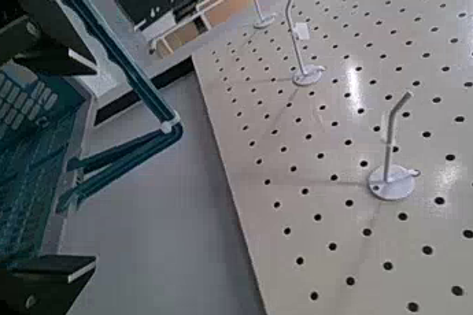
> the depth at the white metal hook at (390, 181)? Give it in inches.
9.5 inches.
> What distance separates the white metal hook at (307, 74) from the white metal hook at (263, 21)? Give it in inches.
6.8 inches.
